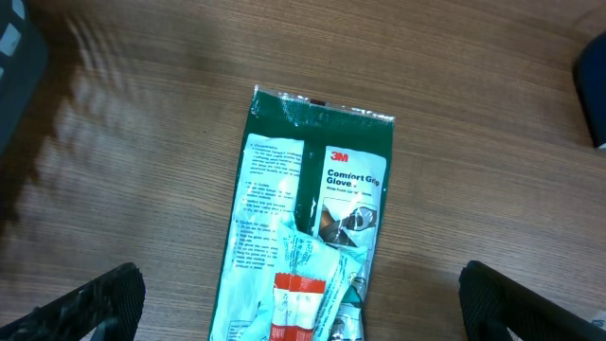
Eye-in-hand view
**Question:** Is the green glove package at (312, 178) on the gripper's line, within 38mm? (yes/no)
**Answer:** No.

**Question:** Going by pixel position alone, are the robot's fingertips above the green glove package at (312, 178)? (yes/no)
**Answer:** No.

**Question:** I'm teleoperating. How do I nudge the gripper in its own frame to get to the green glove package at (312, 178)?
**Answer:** Right 7mm; down 53mm; forward 169mm.

